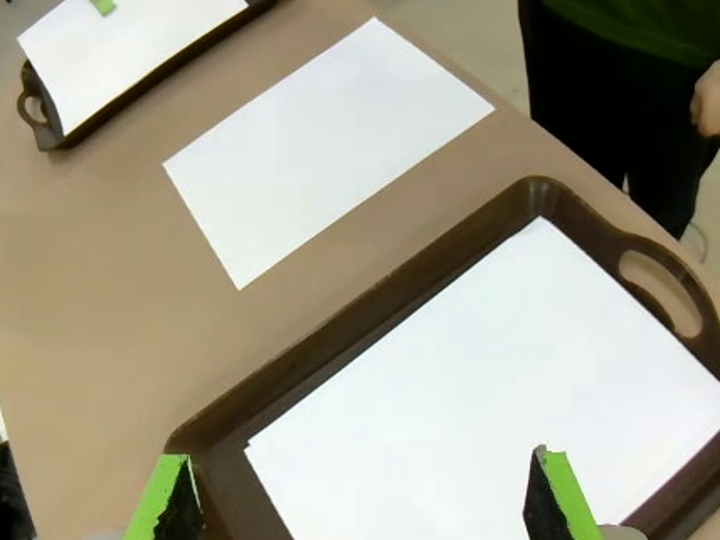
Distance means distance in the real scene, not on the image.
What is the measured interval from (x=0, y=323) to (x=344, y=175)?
426mm

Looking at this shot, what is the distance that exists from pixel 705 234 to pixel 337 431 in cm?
124.6

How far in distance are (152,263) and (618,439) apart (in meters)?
0.451

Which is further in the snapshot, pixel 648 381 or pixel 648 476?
pixel 648 381

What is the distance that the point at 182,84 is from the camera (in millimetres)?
717

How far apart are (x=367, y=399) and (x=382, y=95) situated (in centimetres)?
31.9

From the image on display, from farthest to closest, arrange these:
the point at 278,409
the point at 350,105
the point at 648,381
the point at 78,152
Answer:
the point at 78,152, the point at 350,105, the point at 278,409, the point at 648,381

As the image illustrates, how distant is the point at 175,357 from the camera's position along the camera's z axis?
0.520 m

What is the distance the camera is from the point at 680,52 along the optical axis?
0.598 metres

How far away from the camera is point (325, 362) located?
0.467 m

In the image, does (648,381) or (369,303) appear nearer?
(648,381)

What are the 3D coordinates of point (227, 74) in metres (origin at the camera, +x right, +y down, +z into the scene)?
(-0.159, -0.236, 0.698)

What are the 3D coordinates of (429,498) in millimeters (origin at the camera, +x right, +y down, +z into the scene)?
(48, 157, 396)

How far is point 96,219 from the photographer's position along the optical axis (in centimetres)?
64.0

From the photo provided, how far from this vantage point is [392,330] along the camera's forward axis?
46.6 centimetres

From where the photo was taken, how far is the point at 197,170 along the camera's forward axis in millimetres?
628

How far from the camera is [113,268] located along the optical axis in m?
0.596

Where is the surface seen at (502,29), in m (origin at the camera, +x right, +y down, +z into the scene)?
(0.454, -0.770, 1.808)

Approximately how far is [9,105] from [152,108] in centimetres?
34.8

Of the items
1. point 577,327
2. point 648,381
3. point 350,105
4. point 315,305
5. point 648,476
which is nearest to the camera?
point 648,476

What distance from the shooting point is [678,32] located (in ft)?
1.903

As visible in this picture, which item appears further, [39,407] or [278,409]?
[39,407]

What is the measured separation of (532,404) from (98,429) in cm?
37.7
